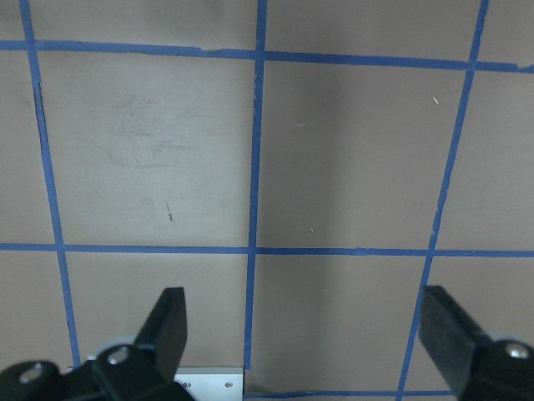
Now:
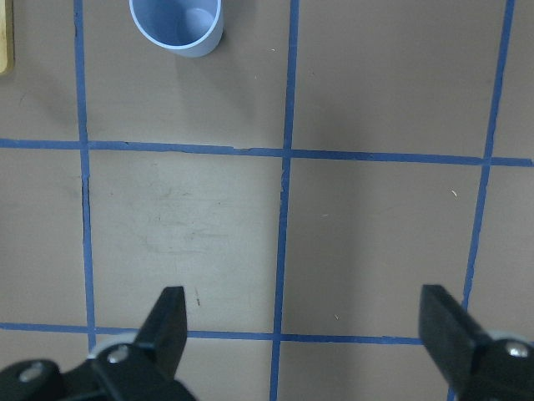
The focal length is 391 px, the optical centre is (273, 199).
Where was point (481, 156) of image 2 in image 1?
[466, 60]
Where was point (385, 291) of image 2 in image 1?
[360, 204]
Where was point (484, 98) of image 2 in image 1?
out of view
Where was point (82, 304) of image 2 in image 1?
[47, 222]
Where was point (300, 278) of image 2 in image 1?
[275, 191]
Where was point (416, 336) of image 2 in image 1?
[390, 247]
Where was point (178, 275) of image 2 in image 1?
[147, 190]
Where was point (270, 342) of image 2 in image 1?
[245, 255]
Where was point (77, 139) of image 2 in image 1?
[22, 38]
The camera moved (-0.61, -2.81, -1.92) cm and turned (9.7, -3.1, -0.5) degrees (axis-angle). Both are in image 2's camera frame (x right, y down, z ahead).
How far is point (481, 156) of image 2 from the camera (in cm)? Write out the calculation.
In image 1: (466, 60)
Lens distortion: small
Corrected for the turn = (466, 60) rotated by (-9.7, 3.1, 0.5) degrees = (485, 130)
Shift in y = 130 - 156 = -26 px
Pixels from centre = 130 - 199 = -69 px
Depth = (focal length * move down - pixels from centre * move ahead) / shift = (391 * (-2.81) - (-69) * (-1.92)) / (-26) = (-1098.71 - 132.48) / (-26) = -1231.19 / (-26) = 47.4 cm
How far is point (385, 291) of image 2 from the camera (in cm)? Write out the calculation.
In image 1: (360, 204)
Lens distortion: small
Corrected for the turn = (360, 204) rotated by (-9.7, 3.1, 0.5) degrees = (384, 272)
Shift in y = 272 - 291 = -19 px
Pixels from centre = 272 - 199 = 73 px
Depth = (focal length * move down - pixels from centre * move ahead) / shift = (391 * (-2.81) - 73 * (-1.92)) / (-19) = (-1098.71 - (-140.16)) / (-19) = -958.55 / (-19) = 50.4 cm
